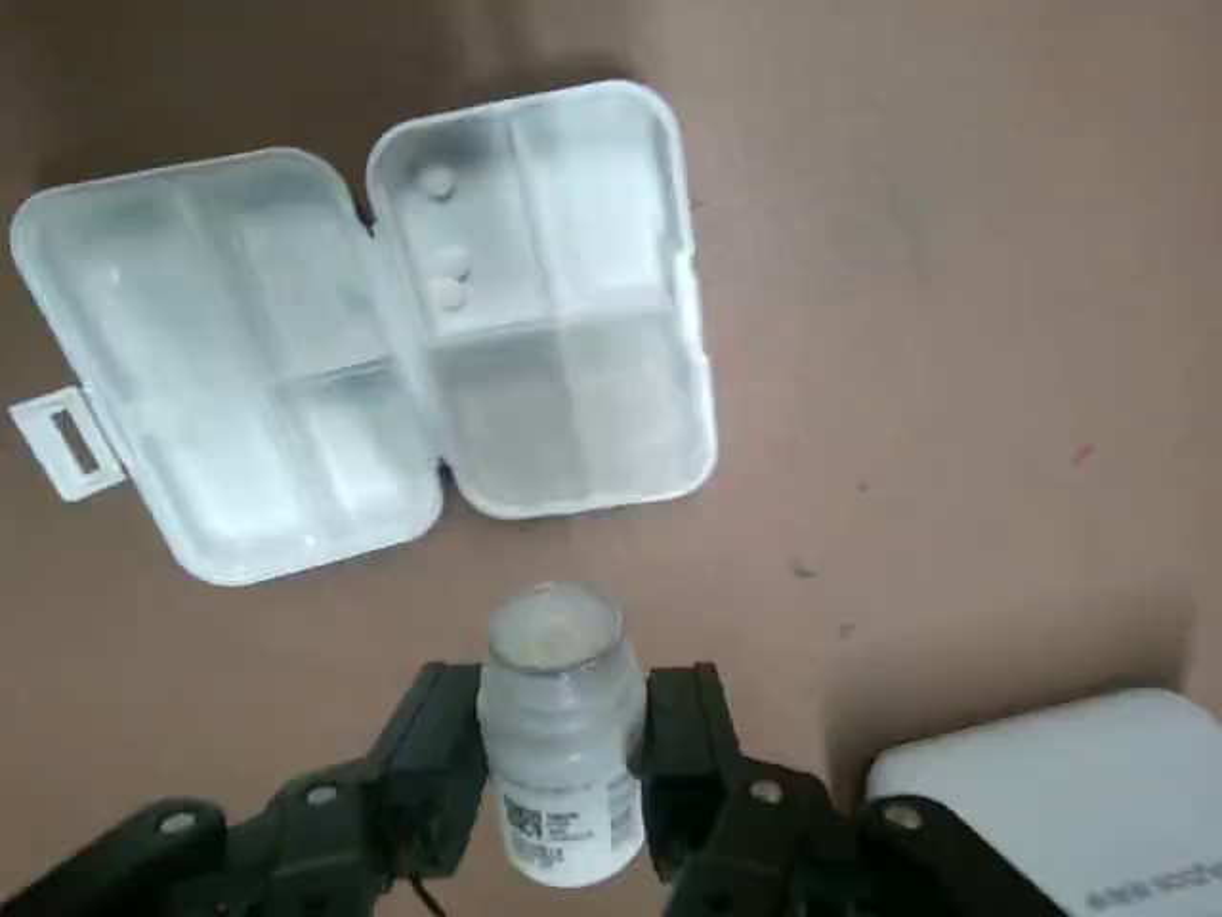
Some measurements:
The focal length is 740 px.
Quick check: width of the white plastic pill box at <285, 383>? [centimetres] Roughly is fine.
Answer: Around 10 cm, I'd say.
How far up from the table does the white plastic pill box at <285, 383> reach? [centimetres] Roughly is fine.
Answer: Its top is 3 cm up.
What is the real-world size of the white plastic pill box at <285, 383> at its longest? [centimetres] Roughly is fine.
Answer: around 16 cm
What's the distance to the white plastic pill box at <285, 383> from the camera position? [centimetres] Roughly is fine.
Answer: I'd estimate 19 cm.
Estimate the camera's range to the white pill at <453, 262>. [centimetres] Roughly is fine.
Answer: Looks like 19 cm.
